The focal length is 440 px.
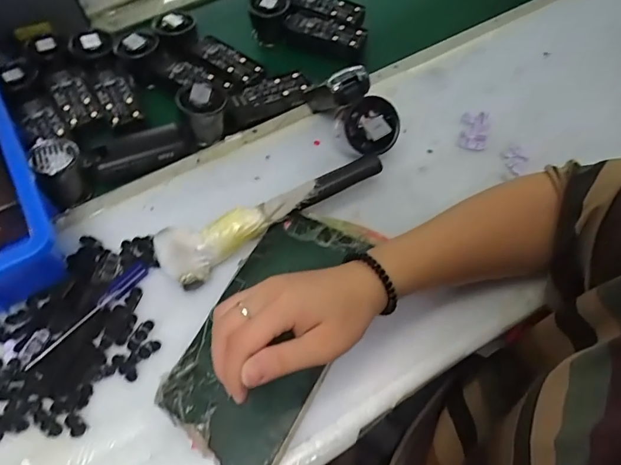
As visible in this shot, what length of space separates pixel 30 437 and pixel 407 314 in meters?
0.32

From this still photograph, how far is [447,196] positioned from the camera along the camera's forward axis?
1.508ft

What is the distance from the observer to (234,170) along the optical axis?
0.49 meters

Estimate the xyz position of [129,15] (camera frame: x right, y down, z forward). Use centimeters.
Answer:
(-27.9, -33.6, 67.3)

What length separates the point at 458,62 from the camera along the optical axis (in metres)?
0.56

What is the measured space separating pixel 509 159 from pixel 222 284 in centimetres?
32.8

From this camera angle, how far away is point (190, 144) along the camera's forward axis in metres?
0.51

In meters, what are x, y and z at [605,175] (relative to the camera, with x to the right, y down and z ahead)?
(0.218, -0.042, 0.321)

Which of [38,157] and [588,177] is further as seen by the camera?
[38,157]

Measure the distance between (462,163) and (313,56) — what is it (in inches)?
11.28

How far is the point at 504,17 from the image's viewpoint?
0.62 metres

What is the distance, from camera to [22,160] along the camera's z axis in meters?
0.42

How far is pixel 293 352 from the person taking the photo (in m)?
0.27

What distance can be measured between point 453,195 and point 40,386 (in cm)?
42.3

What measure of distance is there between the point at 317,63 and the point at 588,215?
17.83 inches

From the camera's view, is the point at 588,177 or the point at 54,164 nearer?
the point at 588,177

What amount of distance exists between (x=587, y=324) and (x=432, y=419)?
0.23 meters

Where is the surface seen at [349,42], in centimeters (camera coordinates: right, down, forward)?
(5.3, -25.5, 58.3)

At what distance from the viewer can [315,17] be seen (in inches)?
23.75

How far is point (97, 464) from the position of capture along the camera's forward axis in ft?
1.09

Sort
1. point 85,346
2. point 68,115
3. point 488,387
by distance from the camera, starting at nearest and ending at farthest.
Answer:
point 85,346 < point 488,387 < point 68,115

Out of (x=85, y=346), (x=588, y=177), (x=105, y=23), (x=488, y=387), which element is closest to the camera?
(x=588, y=177)

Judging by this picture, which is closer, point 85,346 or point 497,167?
point 85,346
